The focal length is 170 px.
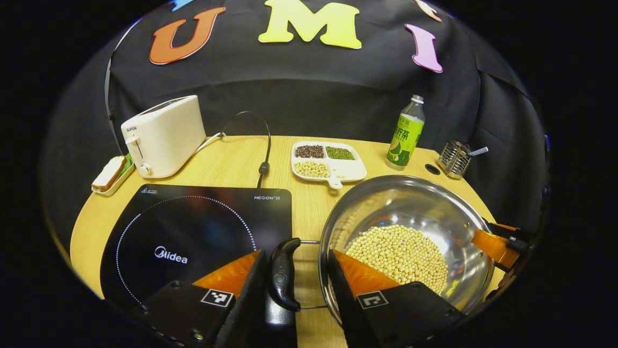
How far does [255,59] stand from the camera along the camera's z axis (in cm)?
41.4

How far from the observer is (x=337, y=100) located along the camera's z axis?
1.710ft

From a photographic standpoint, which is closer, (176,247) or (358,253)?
(176,247)

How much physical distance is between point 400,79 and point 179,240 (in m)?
0.724

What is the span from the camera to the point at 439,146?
0.570 m

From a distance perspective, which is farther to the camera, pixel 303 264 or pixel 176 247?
pixel 303 264

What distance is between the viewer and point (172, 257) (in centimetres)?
11.0

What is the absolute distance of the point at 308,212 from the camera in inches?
9.35

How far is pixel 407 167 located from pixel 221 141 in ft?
1.664

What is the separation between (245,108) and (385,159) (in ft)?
1.477

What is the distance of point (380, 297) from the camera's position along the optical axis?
6.1 cm

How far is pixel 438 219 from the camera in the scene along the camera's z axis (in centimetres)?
20.2

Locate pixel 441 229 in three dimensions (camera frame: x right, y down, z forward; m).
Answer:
(0.208, 0.095, 0.194)

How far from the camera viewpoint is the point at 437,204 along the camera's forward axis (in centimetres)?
20.4

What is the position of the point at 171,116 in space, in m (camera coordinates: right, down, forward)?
(-0.272, -0.135, 0.240)

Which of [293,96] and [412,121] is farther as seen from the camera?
[293,96]

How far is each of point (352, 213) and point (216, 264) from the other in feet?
0.526

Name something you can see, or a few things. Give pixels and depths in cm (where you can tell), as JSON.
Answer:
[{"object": "wooden tabletop", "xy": [230, 163], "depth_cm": 34.0}, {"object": "white toaster", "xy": [163, 136], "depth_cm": 22.8}, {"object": "wire holder", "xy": [454, 158]}, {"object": "green bottle", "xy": [407, 136], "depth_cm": 30.8}, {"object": "black induction cooktop", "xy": [187, 232], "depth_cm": 14.2}, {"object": "steel pot", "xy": [416, 211], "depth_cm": 21.6}]
